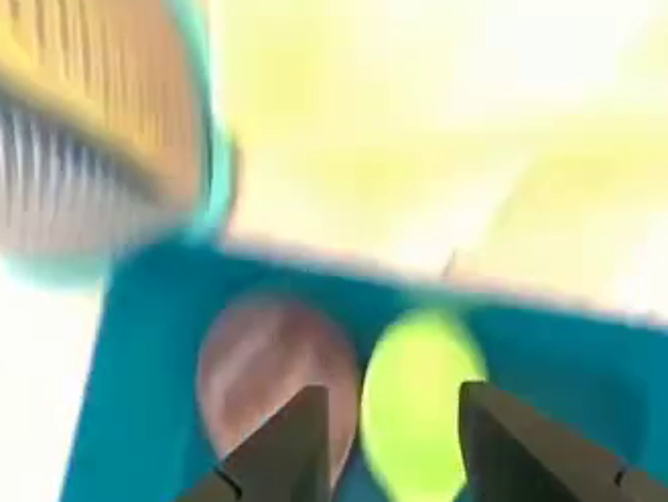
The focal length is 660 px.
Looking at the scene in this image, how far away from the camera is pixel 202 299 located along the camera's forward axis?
242 millimetres

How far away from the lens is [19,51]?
162mm

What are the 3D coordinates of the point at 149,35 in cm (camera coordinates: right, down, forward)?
(-6.5, -7.5, 23.5)

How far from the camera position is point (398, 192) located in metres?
0.256

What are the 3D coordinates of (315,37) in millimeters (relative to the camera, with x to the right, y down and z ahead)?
(-8, -86, 273)

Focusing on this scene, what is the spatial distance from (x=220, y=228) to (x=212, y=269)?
2.9 cm

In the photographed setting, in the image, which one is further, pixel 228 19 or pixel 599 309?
pixel 228 19

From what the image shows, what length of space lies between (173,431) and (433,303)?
107mm

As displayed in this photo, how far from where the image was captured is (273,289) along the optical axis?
24.0 cm

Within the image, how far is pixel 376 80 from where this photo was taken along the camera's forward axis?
265 mm

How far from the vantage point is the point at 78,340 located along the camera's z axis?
0.276m

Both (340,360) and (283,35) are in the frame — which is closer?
(340,360)

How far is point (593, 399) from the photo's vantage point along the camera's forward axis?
228 millimetres

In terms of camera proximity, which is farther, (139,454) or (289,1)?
(289,1)

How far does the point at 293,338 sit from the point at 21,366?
0.427 ft

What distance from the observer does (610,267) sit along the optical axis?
0.236m

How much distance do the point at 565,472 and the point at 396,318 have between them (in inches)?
6.44
